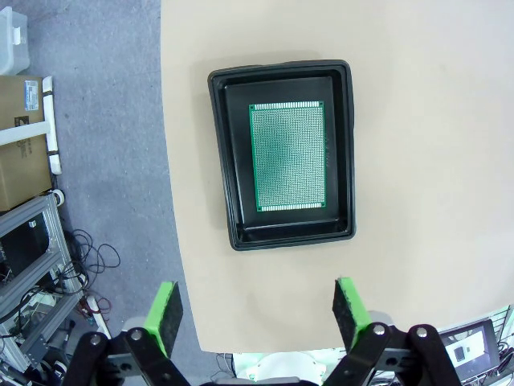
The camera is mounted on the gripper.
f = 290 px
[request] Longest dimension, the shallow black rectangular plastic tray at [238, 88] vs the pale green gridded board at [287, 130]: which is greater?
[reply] shallow black rectangular plastic tray
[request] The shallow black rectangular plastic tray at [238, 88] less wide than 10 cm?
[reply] no
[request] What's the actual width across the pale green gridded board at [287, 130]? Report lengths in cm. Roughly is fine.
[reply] 8
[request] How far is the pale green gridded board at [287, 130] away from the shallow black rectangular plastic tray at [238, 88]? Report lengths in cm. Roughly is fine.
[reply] 7
